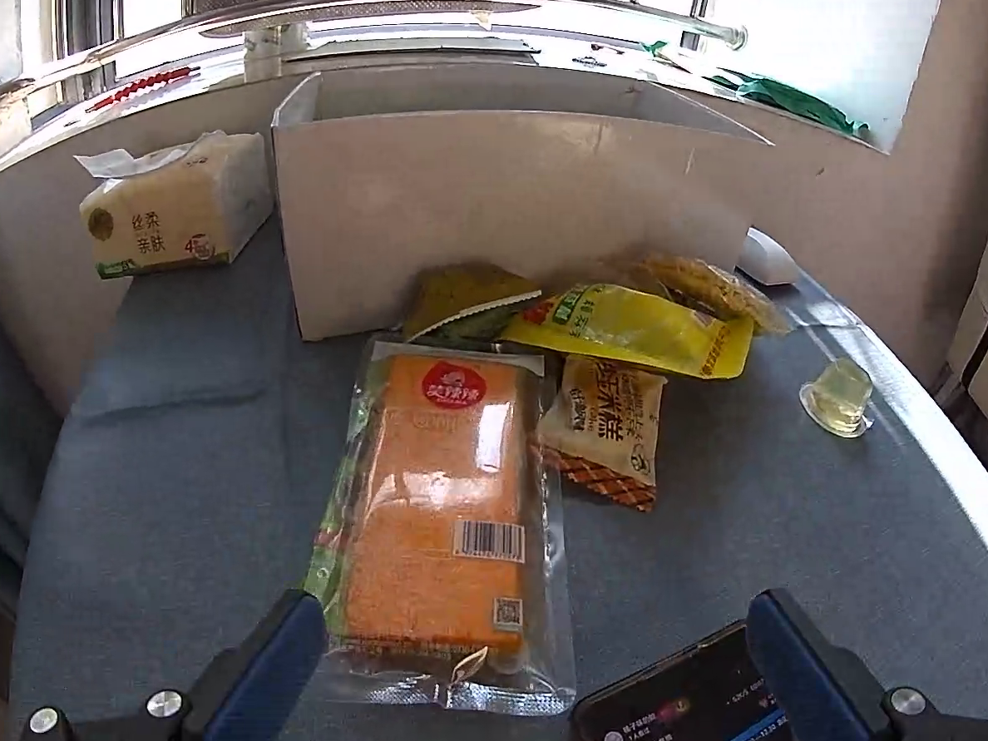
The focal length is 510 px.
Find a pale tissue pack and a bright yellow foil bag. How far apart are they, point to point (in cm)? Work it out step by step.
Pale tissue pack: pixel (186, 204), depth ≈ 25.6 cm
Bright yellow foil bag: pixel (589, 320), depth ≈ 23.7 cm
Difference in the image plane ≈ 28.2 cm
Depth difference = 25.6 - 23.7 = 1.9 cm
Total distance = √(difference in the image plane² + depth difference²) = √(28.2² + 1.9²) = 28.3 cm
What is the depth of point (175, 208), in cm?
25.6
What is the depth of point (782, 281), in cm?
36.6
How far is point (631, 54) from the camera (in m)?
0.66
